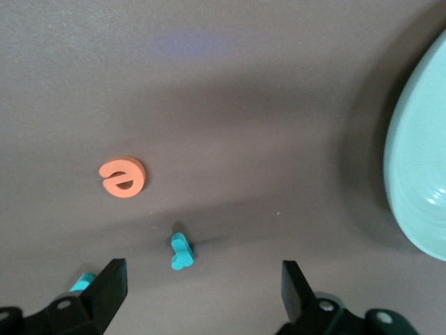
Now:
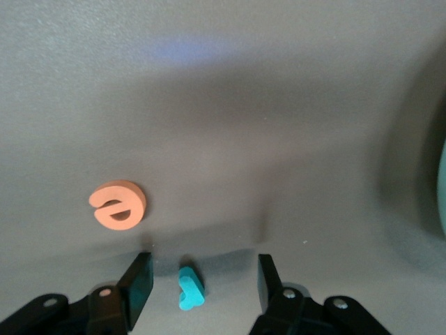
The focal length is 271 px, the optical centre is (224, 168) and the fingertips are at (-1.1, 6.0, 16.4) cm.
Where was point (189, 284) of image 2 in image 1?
[180, 248]
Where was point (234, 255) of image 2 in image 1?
[219, 223]
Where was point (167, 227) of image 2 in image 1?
[163, 197]
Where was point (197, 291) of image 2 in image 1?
[187, 254]
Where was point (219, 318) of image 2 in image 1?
[206, 279]
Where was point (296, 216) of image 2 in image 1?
[271, 191]
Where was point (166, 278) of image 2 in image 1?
[161, 242]
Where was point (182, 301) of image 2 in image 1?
[174, 262]
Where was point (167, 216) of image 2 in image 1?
[163, 188]
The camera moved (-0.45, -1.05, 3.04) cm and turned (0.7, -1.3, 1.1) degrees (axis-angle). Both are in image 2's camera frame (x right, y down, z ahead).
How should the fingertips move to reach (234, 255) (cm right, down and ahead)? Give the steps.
Same point in image 1: (219, 223)
Lens distortion: small
Corrected for the turn = (219, 223) rotated by (-0.7, 1.3, -1.1) degrees = (226, 226)
Disparity in y = 226 − 255 = -29 px
Pixels from centre = 226 − 168 = 58 px
Depth = (focal length × move down − pixels from centre × move ahead) ÷ disparity = (271 × (-1.05) − 58 × 3.04) ÷ (-29) = (-284.55 − 176.32) ÷ (-29) = -460.87 ÷ (-29) = 15.9 cm
Right of the camera = (x − centre x) × depth ÷ focal length = (234 − 224) × 15.9 ÷ 271 = 0.6 cm
Down from the camera = (y − centre y) × depth ÷ focal length = (255 − 168) × 15.9 ÷ 271 = 5.1 cm
From the fingertips = (right, down, depth) − fingertips = (0.6, 5.1, 15.9) − (-1.1, 6.0, 16.4) = (1.7, -0.9, -0.5) cm
Between the fingers? yes
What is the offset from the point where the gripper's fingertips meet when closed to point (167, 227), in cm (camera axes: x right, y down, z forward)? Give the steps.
Same point in image 1: (163, 197)
Lens distortion: small
Corrected for the turn = (163, 197) rotated by (-0.7, 1.3, -1.1) degrees = (170, 201)
Disparity in y = 201 − 227 = -26 px
Pixels from centre = 201 − 168 = 33 px
Depth = (focal length × move down − pixels from centre × move ahead) ÷ disparity = (271 × (-1.05) − 33 × 3.04) ÷ (-26) = (-284.55 − 100.32) ÷ (-26) = -384.87 ÷ (-26) = 14.8 cm
Right of the camera = (x − centre x) × depth ÷ focal length = (167 − 224) × 14.8 ÷ 271 = -3.1 cm
Down from the camera = (y − centre y) × depth ÷ focal length = (227 − 168) × 14.8 ÷ 271 = 3.2 cm
From the fingertips = (right, down, depth) − fingertips = (-3.1, 3.2, 14.8) − (-1.1, 6.0, 16.4) = (-2.0, -2.8, -1.6) cm
Between the fingers? no
